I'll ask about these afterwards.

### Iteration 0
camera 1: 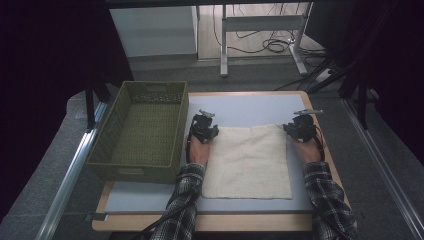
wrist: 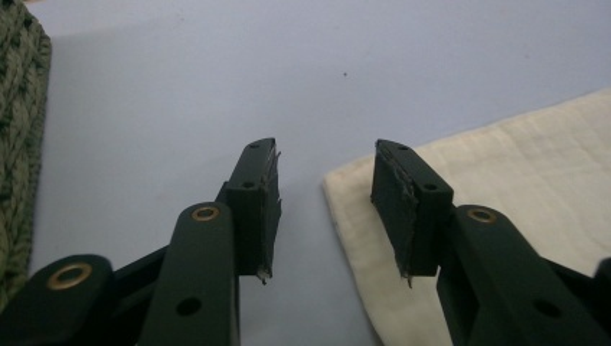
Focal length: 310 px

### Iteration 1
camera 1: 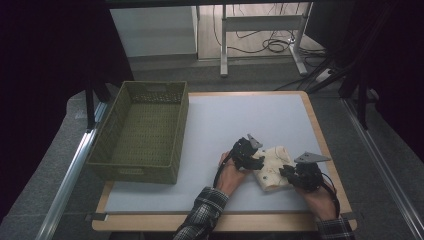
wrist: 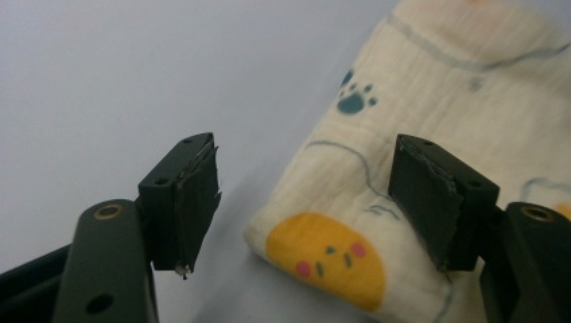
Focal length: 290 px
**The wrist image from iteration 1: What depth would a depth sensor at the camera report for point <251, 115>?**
13.9 cm

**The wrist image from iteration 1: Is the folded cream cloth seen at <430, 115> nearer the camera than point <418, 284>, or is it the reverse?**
point <418, 284>

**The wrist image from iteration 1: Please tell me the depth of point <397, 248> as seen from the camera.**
8.1 cm

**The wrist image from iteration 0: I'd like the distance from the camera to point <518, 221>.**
11.4 cm

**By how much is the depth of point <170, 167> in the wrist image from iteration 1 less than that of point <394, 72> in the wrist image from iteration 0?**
7.3 cm

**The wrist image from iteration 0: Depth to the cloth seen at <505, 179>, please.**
12.3 cm

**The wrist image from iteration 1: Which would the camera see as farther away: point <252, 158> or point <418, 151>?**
point <252, 158>

